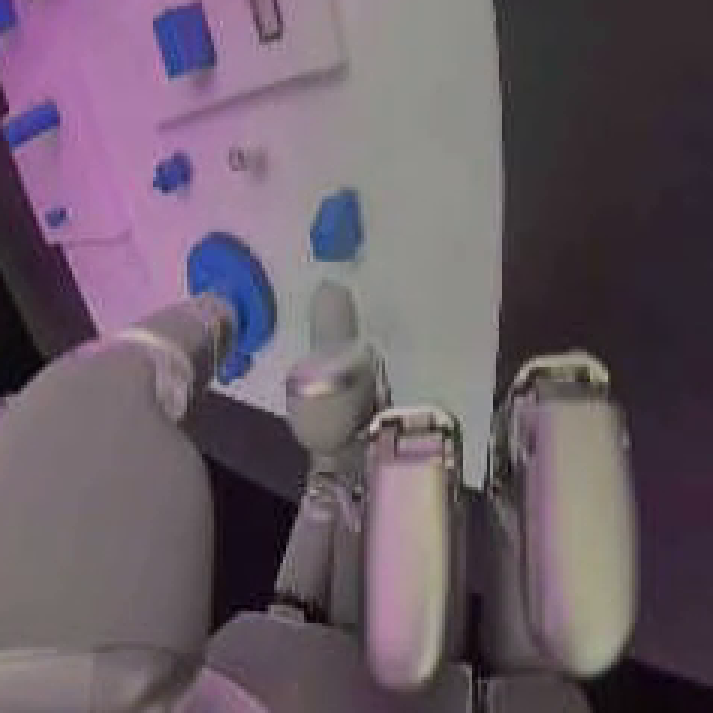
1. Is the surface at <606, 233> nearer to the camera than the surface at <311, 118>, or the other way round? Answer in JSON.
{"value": "surface at <606, 233>"}
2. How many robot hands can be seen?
There is one robot hand in view.
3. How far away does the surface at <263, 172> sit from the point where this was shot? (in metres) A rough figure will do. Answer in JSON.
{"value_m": 0.18}
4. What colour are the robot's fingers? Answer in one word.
Grey
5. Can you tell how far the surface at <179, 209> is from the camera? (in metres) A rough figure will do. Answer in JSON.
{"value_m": 0.22}
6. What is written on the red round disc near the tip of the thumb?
The disc is blue, not red, with no visible writing.
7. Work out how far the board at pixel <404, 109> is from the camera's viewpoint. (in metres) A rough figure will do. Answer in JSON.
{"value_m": 0.14}
